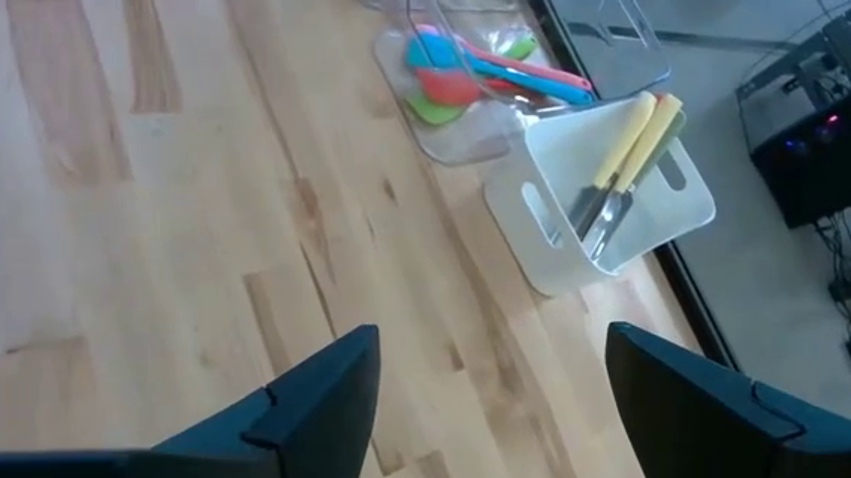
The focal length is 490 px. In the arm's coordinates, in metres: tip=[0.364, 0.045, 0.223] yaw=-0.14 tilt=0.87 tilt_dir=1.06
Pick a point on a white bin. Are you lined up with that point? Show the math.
White bin: at (539, 177)
Going straight down, the gripper lands at: (324, 438)
Gap right in the picture ≈ 0.126 m
Gap up in the picture ≈ 0.187 m
Picture right, in the arm's axes = (cos(yaw), sin(yaw)) = (cos(-0.14), sin(-0.14)) = (0.990, -0.140)
Picture up, in the arm's axes = (-sin(yaw), cos(yaw)) = (0.140, 0.990)
Move = gap right · picture right + gap up · picture up = 0.126 · (0.990, -0.140) + 0.187 · (0.140, 0.990) = (0.151, 0.167) m
New position = tip + move = (0.364, 0.045) + (0.151, 0.167) = (0.515, 0.212) m
Length of the move = √(0.151² + 0.167²) = 0.225 m
Lined up (within 0.02 m)? 0.225 ≥ 0.02, so no
